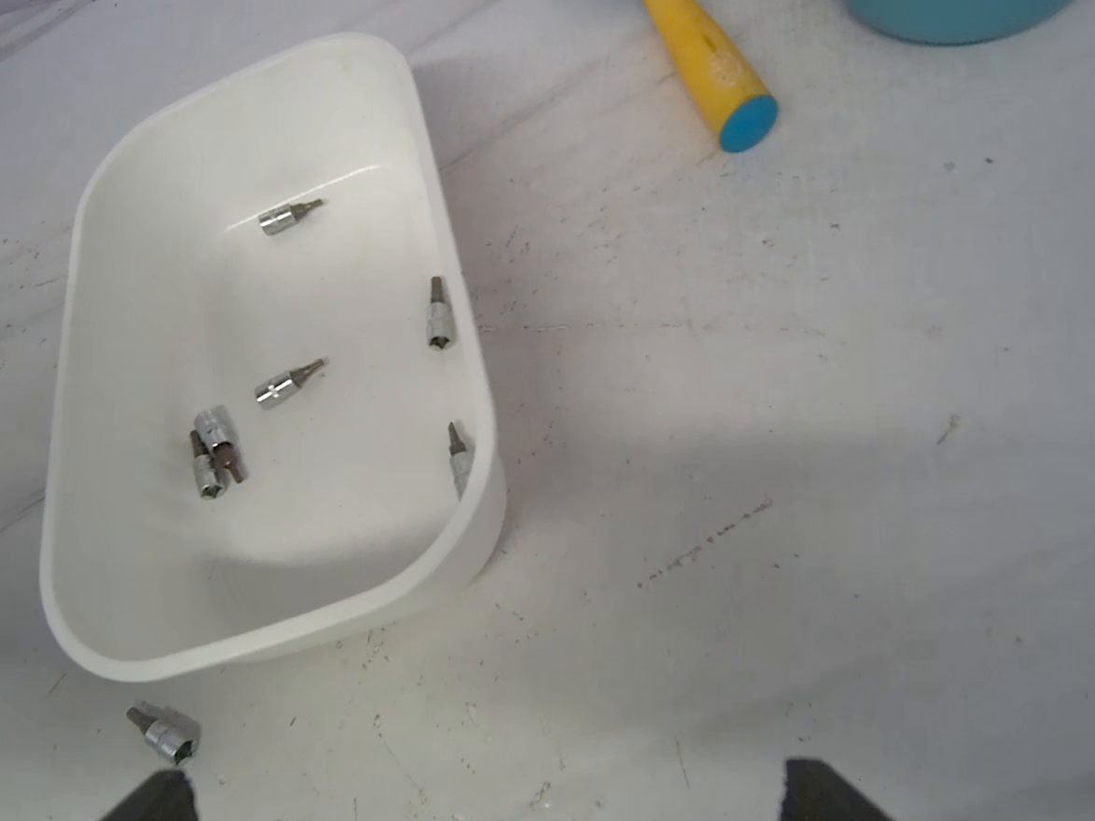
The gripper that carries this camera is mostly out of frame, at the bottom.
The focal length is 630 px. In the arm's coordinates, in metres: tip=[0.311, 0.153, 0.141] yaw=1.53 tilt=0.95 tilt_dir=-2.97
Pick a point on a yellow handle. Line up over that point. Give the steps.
Yellow handle: at (737, 103)
Spot straight below the gripper: (594, 786)
Offset right in the image ≈ 0.081 m
Offset up in the image ≈ 0.234 m
Image right, in the arm's axes = (cos(yaw), sin(yaw)) = (cos(1.53), sin(1.53)) = (0.041, 0.999)
Image up, in the arm's axes = (-sin(yaw), cos(yaw)) = (-0.999, 0.041)
Move = offset right × image right + offset up × image up = 0.081 × (0.041, 0.999) + 0.234 × (-0.999, 0.041) = (-0.230, 0.091) m
New position = tip + move = (0.311, 0.153) + (-0.230, 0.091) = (0.081, 0.244) m
Distance to move = √((-0.230)² + 0.091²) = 0.247 m
Lined up before the move (within 0.02 m)? 0.247 ≥ 0.02, so no
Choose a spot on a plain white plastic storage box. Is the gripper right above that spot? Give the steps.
Plain white plastic storage box: at (179, 584)
Spot straight below the gripper: (594, 786)
Offset right in the image ≈ -0.164 m
Offset up in the image ≈ 0.068 m
Image right, in the arm's axes = (cos(yaw), sin(yaw)) = (cos(1.53), sin(1.53)) = (0.041, 0.999)
Image up, in the arm's axes = (-sin(yaw), cos(yaw)) = (-0.999, 0.041)
Move = offset right × image right + offset up × image up = -0.164 × (0.041, 0.999) + 0.068 × (-0.999, 0.041) = (-0.075, -0.161) m
New position = tip + move = (0.311, 0.153) + (-0.075, -0.161) = (0.236, -0.008) m
Distance to move = √((-0.075)² + (-0.161)²) = 0.178 m
Lined up (within 0.02 m)? 0.178 ≥ 0.02, so no
